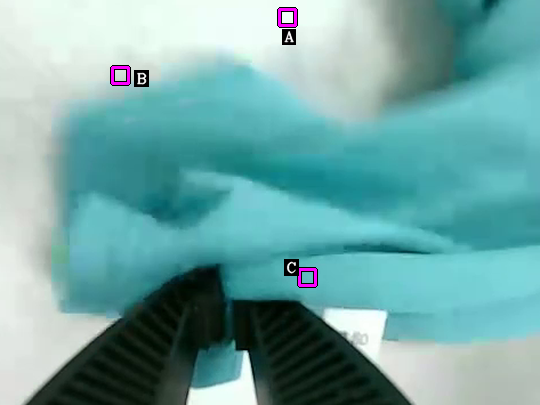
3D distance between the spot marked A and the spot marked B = 2.1 inches.
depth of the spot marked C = 4.9 inches.
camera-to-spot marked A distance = 6.2 inches.
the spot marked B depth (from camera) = 6.3 inches.
